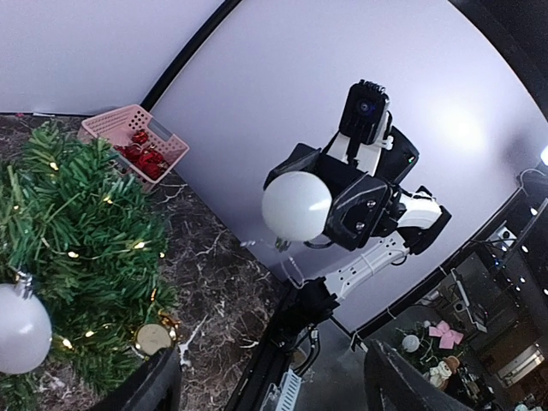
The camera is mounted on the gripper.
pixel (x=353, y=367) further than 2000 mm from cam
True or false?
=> False
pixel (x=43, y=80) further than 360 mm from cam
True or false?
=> True
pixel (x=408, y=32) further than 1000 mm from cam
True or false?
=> False
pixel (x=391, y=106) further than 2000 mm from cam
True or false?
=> False
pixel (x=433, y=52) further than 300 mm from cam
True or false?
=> True
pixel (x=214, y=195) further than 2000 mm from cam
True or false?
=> False
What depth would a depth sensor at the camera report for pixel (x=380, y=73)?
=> 699 mm
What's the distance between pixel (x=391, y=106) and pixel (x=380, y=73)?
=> 97 mm
